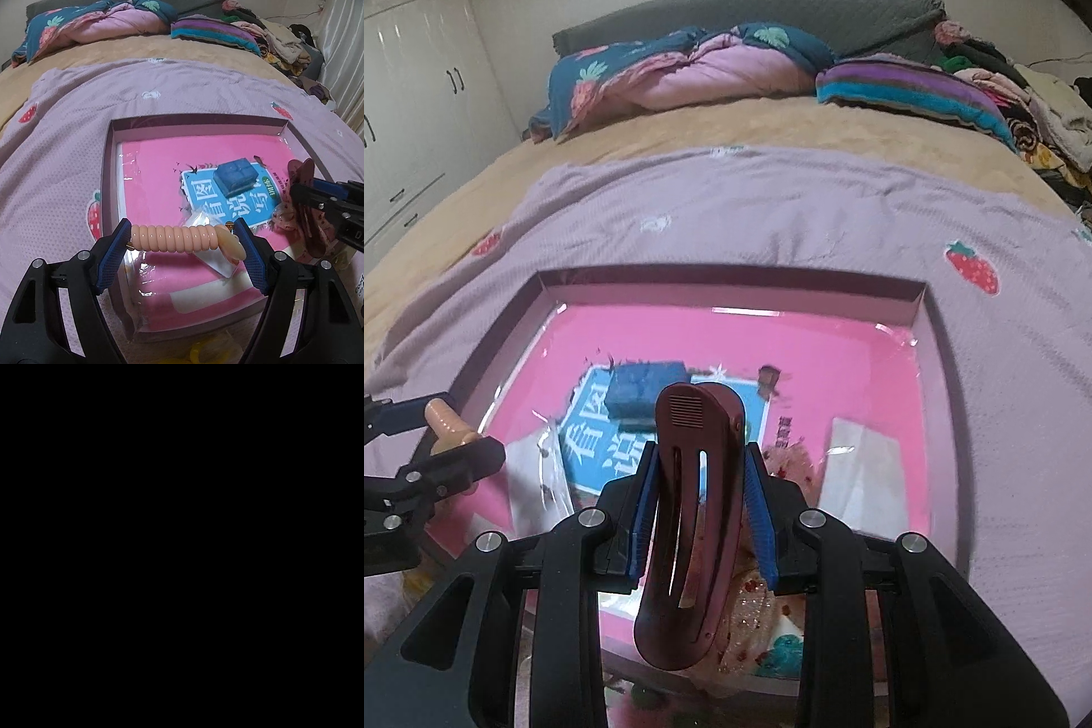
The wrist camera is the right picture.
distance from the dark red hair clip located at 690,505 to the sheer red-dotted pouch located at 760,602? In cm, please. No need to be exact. 5 centimeters
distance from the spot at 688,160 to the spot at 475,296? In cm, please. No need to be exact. 34 centimeters
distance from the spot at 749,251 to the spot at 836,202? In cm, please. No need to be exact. 13 centimeters
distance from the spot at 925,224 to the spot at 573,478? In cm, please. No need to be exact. 38 centimeters
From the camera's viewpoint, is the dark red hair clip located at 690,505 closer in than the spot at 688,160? yes
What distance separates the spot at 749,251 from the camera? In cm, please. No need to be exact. 28 centimeters
